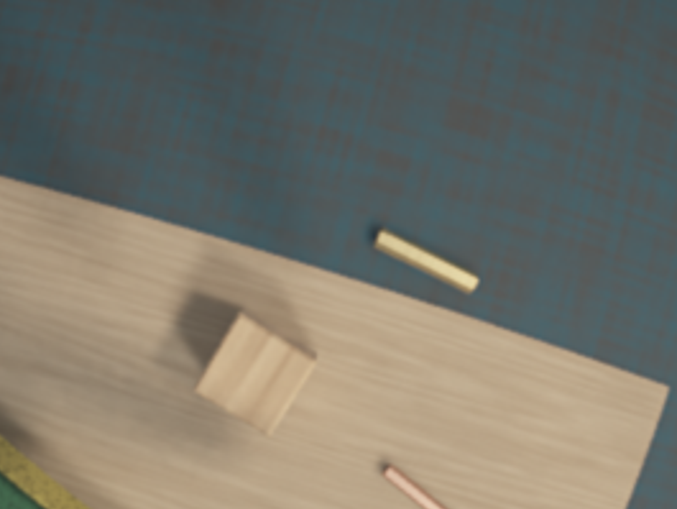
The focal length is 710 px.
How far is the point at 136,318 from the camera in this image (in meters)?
0.221

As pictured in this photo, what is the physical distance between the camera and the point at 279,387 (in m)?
0.197

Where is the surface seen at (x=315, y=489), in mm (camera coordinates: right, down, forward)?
(-7, 76, 222)

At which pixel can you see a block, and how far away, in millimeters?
(256, 372), 197 millimeters

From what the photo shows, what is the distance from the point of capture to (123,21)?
0.736 ft

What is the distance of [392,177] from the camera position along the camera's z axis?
22.6 centimetres

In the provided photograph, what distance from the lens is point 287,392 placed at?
0.197 metres

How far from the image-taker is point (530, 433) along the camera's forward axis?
0.225 meters

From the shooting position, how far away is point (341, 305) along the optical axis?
0.735 ft

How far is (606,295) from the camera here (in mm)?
228
